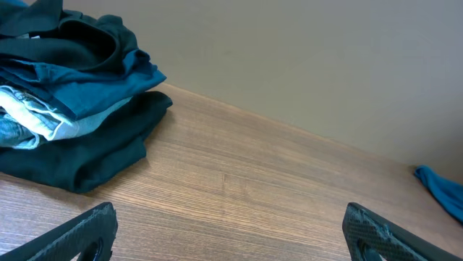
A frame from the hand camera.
how far is the blue garment near x=81, y=93 in front of gripper along the direction its pointing
Answer in a sentence. The axial distance from the jaws to the blue garment near x=81, y=93 is 7.1 inches.
The blue garment near x=81, y=93 right of the gripper? Write 1 for yes and 0 for no. 0
